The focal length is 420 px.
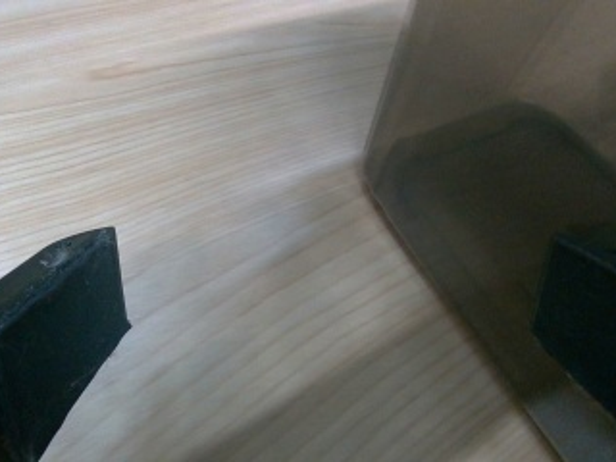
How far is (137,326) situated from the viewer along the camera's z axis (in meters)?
0.123

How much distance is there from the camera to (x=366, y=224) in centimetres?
15.9

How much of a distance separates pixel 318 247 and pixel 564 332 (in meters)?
0.083

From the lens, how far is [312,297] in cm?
13.9

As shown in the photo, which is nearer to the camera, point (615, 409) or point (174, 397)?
point (615, 409)

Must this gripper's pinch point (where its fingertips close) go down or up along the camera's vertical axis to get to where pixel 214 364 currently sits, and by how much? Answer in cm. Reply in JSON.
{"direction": "down", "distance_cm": 3.2}

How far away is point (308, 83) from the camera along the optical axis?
0.634 feet

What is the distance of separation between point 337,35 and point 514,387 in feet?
0.587

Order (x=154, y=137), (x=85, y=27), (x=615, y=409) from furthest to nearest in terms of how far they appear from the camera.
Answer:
(x=85, y=27) → (x=154, y=137) → (x=615, y=409)

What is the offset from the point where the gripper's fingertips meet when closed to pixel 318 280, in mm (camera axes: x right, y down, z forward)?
(-1, 9, 29)

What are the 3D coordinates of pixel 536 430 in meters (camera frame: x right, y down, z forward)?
(0.071, 0.062, 0.132)

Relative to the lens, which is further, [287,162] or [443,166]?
[287,162]

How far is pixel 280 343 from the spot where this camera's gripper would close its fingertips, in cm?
3.4

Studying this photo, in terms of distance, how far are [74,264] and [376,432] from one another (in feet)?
0.312

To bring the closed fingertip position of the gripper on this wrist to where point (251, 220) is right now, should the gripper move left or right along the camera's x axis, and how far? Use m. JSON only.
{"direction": "left", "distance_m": 0.025}

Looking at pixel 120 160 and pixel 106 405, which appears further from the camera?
pixel 120 160

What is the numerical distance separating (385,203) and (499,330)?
0.060m

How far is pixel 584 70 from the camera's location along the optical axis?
3.00 inches

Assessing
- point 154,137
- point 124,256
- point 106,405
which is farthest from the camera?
point 154,137

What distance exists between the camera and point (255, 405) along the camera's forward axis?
11.9 cm

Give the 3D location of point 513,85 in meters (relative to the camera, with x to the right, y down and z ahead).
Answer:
(0.042, -0.030, 0.088)

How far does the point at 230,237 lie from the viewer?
144 mm

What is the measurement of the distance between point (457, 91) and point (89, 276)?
0.293 feet

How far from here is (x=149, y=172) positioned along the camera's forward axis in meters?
0.151

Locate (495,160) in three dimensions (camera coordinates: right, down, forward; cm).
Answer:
(4.3, -1.6, 9.7)

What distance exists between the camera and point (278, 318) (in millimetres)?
133

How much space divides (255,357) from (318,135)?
9.6 centimetres
